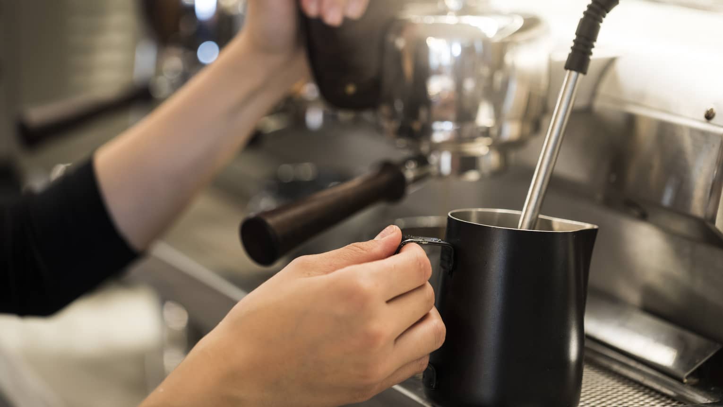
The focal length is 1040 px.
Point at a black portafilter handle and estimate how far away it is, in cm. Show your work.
Location: (319, 212)
Edge pixels: (244, 246), (404, 173)
Span in pixels = sqrt((404 - 244)^2 + (246 - 173)^2) = 176 px
Physical span ≈ 11.0 cm
Distance from the camera = focal length * physical span / span in pixels = 1040 * 11.0 / 176 = 65.0 cm
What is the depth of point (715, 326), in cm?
67.5
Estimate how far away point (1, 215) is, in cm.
87.3
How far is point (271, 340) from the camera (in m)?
0.542
